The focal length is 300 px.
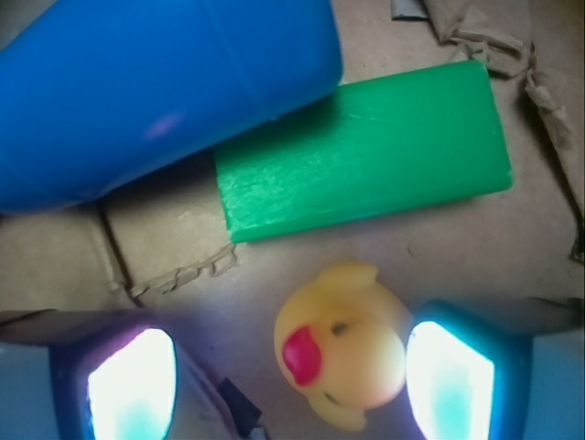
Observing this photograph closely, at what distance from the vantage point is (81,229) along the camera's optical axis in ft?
0.266

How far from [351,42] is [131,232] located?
3.05 inches

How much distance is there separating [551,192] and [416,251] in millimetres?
39

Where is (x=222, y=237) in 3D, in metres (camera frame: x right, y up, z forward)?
(-0.015, -0.004, 0.080)

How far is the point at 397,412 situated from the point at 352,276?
4.2 centimetres

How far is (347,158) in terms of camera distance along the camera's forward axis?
63mm

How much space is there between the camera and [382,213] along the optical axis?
0.063 meters

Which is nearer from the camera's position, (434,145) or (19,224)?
(434,145)

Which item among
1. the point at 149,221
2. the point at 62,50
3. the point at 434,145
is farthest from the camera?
the point at 149,221

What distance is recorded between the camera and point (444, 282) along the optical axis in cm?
7.5

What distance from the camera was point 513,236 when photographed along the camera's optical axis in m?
0.073

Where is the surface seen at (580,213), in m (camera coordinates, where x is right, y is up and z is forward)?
(0.079, 0.003, 0.071)

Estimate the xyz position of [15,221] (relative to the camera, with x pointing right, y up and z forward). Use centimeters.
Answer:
(-7.8, 0.1, 8.3)

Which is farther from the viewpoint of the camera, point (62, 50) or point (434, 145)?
point (434, 145)

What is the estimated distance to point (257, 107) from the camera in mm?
46

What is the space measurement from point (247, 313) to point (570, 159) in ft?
0.290

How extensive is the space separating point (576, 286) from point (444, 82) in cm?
6.5

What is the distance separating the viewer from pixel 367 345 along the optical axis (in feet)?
0.174

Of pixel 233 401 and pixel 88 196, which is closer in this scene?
pixel 88 196

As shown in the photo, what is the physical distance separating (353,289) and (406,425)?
45 millimetres

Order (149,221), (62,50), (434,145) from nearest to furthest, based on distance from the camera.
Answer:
(62,50) < (434,145) < (149,221)

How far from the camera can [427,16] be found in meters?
0.073

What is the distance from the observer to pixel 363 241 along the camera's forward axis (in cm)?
7.7
